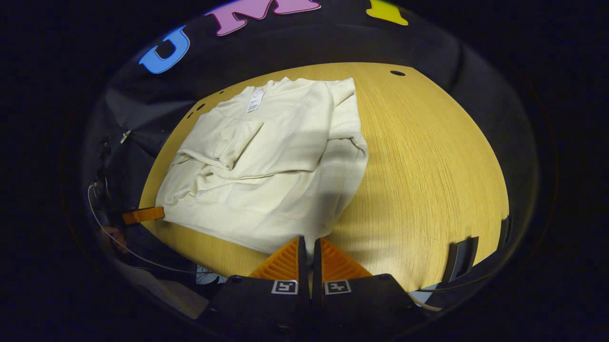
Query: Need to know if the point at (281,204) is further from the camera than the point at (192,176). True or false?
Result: false
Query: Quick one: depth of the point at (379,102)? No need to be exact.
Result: ~28 centimetres
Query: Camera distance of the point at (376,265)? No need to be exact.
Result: ~14 centimetres
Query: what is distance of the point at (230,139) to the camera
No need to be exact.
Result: ~26 centimetres
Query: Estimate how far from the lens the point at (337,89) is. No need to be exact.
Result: ~28 centimetres
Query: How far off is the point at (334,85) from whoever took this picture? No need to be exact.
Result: ~28 centimetres
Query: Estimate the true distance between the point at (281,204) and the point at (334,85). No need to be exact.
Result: ~30 centimetres
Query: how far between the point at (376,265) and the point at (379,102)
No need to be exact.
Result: ~35 centimetres
